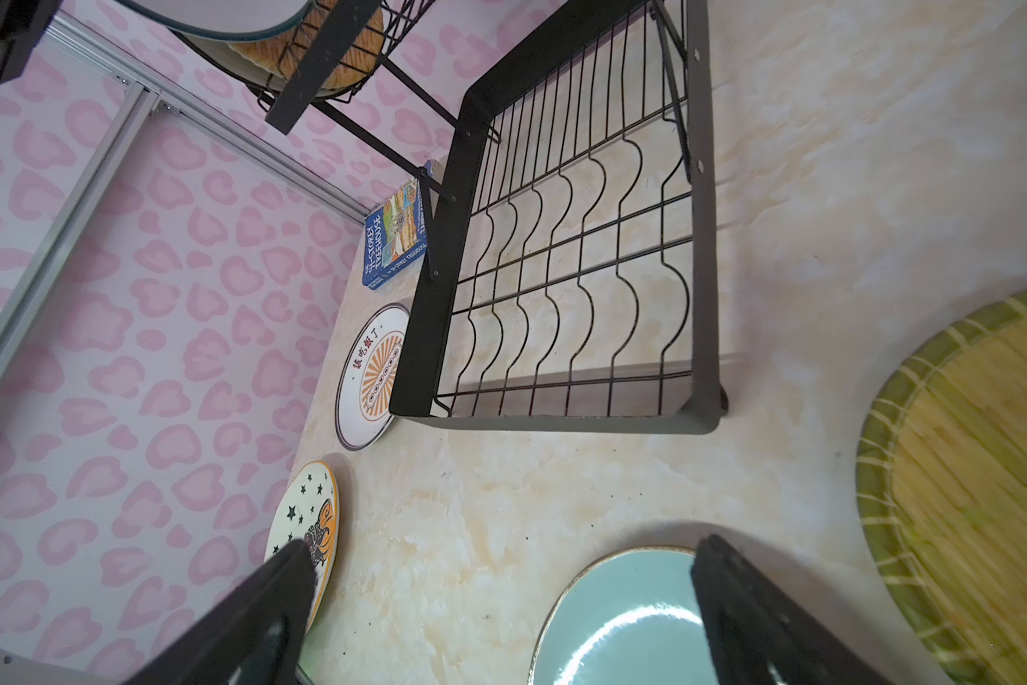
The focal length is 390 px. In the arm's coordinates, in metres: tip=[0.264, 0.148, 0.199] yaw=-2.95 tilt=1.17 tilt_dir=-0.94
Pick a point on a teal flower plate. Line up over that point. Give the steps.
Teal flower plate: pixel (625, 628)
Spot straight below the gripper: (741, 566)
Gap right in the picture ≈ -0.068 m
Gap up in the picture ≈ -0.031 m
Picture right, in the arm's axes = (cos(yaw), sin(yaw)) = (cos(-2.95), sin(-2.95)) = (-0.982, -0.190)
Picture up, in the arm's axes = (-sin(yaw), cos(yaw)) = (0.190, -0.982)
Move = gap right × picture right + gap up × picture up = -0.068 × (-0.982, -0.190) + (-0.031) × (0.190, -0.982) = (0.061, 0.043) m
Goal = tip + move = (0.264, 0.148) + (0.061, 0.043) = (0.325, 0.191) m
Length of the move = √(0.061² + 0.043²) = 0.075 m
Lined up already (within 0.02 m)? 0.075 ≥ 0.02, so no
